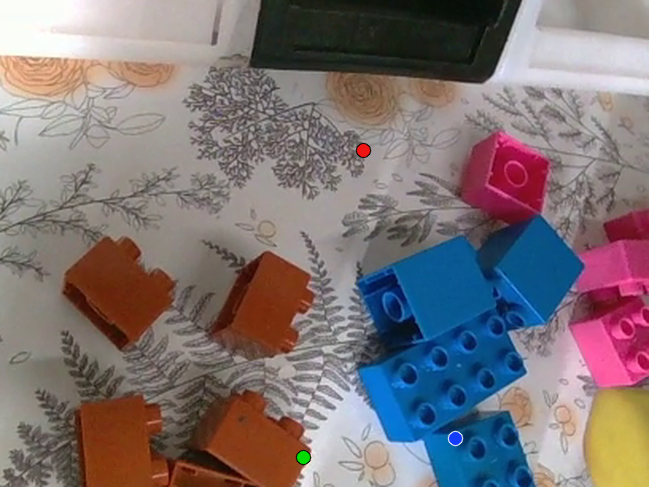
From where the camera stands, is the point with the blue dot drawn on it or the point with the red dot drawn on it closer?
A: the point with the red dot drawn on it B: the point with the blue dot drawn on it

B

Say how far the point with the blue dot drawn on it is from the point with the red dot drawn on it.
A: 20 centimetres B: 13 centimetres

B

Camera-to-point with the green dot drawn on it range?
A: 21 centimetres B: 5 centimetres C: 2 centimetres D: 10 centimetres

A

